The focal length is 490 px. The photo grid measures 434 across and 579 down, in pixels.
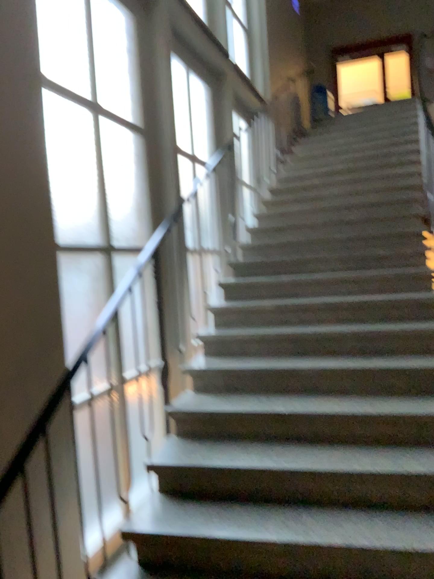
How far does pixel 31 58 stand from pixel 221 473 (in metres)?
2.02

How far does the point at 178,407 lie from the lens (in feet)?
8.68

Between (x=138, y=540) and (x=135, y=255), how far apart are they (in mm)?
1794

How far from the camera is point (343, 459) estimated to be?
218cm

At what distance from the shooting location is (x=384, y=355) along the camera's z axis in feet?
9.10

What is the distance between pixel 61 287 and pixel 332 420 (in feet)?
5.18

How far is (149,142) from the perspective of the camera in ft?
12.1

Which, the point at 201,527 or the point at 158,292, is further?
the point at 158,292

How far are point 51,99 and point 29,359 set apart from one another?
1505mm

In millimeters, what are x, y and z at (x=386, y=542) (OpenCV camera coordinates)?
(646, 983, 1841)

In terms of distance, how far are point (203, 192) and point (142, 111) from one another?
786 mm

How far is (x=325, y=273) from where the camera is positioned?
3.67m

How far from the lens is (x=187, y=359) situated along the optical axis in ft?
12.0

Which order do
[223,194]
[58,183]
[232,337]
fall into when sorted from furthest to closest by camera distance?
[223,194], [232,337], [58,183]

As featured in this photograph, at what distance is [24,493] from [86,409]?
371mm

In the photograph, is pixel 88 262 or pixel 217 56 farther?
pixel 217 56

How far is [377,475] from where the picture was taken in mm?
2113

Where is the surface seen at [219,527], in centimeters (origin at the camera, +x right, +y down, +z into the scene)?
(1, 100, 200)

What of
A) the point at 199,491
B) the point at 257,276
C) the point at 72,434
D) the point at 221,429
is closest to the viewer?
the point at 72,434

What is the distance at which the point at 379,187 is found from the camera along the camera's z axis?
4.70 metres

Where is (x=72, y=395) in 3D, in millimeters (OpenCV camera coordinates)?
(-613, 481, 2074)

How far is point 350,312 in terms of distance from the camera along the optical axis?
324 centimetres

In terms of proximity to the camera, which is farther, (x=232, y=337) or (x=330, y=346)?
(x=232, y=337)
